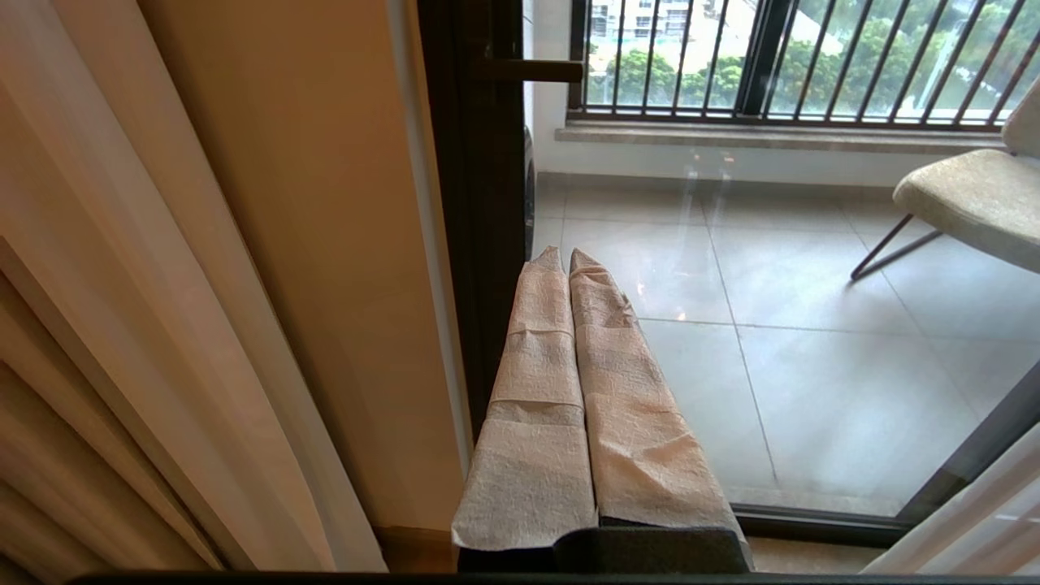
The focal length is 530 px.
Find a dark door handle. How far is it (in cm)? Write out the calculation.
Pixel: (500, 70)
Edge pixels: (469, 68), (582, 72)
Apparent span = sqrt((582 - 469)^2 + (72 - 68)^2) = 113 px
Physical span: about 10.4 cm
Depth = focal length * physical span / apparent span = 530 * 10.4 / 113 = 48.8 cm
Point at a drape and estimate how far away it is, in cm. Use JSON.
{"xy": [171, 468], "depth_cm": 67.3}
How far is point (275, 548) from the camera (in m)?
0.770
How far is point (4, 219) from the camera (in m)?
0.431
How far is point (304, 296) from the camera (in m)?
0.661
